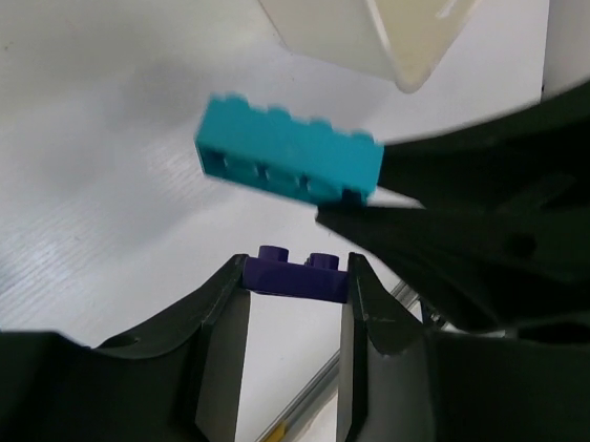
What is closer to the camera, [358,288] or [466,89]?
[358,288]

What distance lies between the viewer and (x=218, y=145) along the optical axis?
0.456ft

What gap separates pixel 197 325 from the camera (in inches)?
3.21

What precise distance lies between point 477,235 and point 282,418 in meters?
0.09

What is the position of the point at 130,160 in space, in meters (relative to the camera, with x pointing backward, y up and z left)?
(-0.214, 0.032, 0.085)

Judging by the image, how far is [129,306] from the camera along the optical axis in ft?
0.80

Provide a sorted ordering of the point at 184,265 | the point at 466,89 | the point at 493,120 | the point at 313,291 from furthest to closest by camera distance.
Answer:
the point at 466,89
the point at 184,265
the point at 493,120
the point at 313,291

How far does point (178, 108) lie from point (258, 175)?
0.10 meters

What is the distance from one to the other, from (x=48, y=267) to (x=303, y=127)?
0.493 feet

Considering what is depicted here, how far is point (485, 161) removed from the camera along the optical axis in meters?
0.14

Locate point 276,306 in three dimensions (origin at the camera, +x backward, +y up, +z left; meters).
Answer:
(-0.111, -0.023, 0.005)

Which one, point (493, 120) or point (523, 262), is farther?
point (493, 120)

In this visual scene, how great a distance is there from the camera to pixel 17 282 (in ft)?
0.65

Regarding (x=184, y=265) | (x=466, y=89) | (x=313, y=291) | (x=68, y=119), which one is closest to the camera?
(x=313, y=291)

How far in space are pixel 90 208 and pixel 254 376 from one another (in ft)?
0.56

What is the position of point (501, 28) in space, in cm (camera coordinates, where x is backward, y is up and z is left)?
(-41.8, 19.9, -21.4)

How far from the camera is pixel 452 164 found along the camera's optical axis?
150 millimetres

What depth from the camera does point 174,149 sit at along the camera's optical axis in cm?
22.8

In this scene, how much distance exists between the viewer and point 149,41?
20.0 cm

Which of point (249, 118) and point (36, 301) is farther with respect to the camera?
point (36, 301)

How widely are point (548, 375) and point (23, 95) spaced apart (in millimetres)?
207

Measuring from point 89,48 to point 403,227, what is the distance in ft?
0.52

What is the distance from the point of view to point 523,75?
49.2 cm
